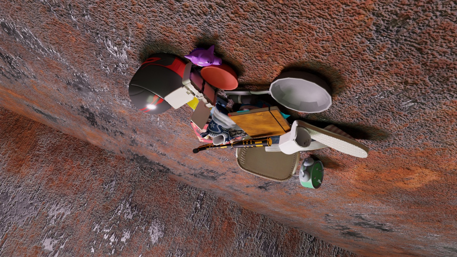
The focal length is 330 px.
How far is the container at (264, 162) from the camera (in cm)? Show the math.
Edges: (235, 154), (297, 165)
True span parallel to the image plane ~ 25.8 cm
Span in the image = sqrt((297 - 235)**2 + (165 - 154)**2) = 63 px
Depth = focal length * true span / span in the image = 330 * 25.8 / 63 = 135.1 cm
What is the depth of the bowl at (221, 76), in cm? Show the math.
Edges: (201, 76), (237, 76)
True span parallel to the image plane ~ 10.9 cm
Span in the image = 237 - 201 = 36 px
Depth = focal length * true span / span in the image = 330 * 10.9 / 36 = 99.9 cm
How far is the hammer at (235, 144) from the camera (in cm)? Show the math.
Edges: (192, 150), (272, 140)
True span parallel to the image plane ~ 30.8 cm
Span in the image = sqrt((272 - 192)**2 + (150 - 140)**2) = 81 px
Depth = focal length * true span / span in the image = 330 * 30.8 / 81 = 125.5 cm
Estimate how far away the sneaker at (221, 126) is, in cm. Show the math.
Edges: (211, 118), (247, 135)
True span parallel to the image plane ~ 14.6 cm
Span in the image = sqrt((247 - 211)**2 + (135 - 118)**2) = 40 px
Depth = focal length * true span / span in the image = 330 * 14.6 / 40 = 120.5 cm
